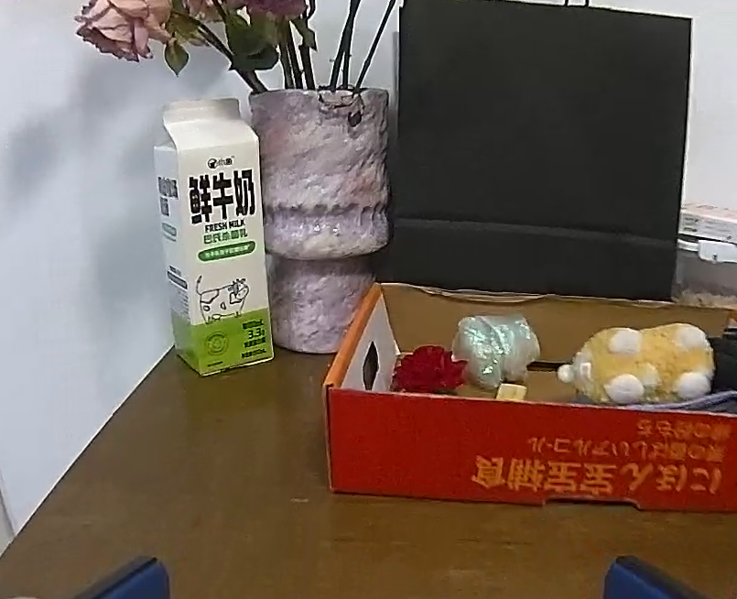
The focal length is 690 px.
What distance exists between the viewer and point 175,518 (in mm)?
383

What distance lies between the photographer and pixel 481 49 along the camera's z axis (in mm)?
555

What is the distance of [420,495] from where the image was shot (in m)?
0.40

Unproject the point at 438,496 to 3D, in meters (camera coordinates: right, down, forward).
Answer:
(0.042, 0.118, 0.398)

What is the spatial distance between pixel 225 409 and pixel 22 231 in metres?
0.41

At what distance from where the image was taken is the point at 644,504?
381mm

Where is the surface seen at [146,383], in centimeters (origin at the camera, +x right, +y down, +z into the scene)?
(-19.4, 7.0, 57.4)

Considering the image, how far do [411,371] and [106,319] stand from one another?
0.42 m

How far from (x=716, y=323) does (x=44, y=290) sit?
73.7cm

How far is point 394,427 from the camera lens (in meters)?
0.39

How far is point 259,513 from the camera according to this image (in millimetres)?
390

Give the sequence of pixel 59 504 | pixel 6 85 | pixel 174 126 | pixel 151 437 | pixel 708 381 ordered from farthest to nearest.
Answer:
1. pixel 6 85
2. pixel 174 126
3. pixel 151 437
4. pixel 708 381
5. pixel 59 504

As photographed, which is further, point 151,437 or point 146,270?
point 146,270

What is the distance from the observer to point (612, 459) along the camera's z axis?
0.37 m

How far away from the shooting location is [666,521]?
0.37 meters

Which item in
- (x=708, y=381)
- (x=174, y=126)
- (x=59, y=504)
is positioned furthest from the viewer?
(x=174, y=126)

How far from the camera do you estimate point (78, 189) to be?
28.66 inches

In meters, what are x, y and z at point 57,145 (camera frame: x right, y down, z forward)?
(-0.355, -0.186, 0.716)

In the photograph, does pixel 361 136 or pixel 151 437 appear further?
pixel 361 136

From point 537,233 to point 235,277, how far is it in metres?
0.26

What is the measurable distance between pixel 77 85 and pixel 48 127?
0.06 meters

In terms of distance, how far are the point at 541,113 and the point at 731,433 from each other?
1.048 ft

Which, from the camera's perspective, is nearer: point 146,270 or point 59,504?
point 59,504
